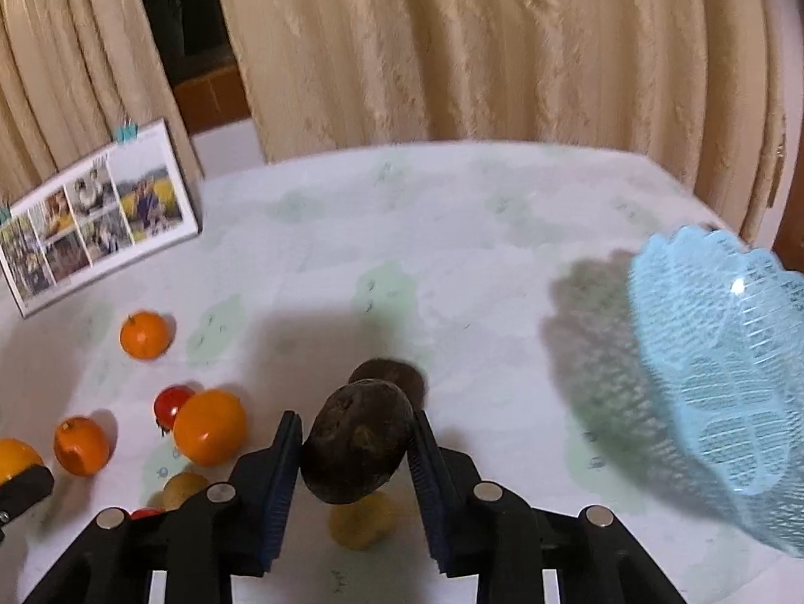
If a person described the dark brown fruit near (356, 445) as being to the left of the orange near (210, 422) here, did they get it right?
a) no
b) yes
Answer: a
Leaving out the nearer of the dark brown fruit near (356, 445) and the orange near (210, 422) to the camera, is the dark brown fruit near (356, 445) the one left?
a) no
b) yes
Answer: a
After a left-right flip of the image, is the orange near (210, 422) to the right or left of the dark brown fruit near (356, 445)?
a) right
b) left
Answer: a
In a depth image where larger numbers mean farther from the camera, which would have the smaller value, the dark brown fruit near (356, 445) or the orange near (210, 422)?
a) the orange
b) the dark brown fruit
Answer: b
